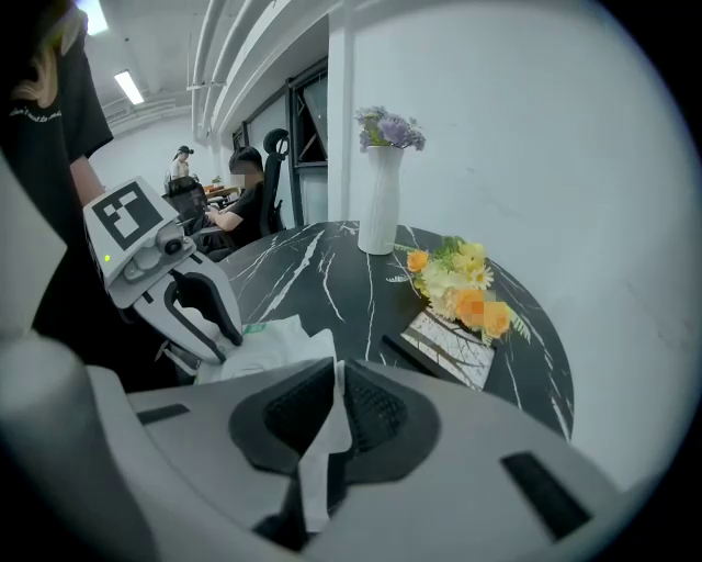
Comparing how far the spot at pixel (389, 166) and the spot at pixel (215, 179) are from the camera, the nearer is the spot at pixel (389, 166).
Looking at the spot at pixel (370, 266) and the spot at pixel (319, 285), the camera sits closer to the spot at pixel (319, 285).
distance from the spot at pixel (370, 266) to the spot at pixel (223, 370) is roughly 31 cm
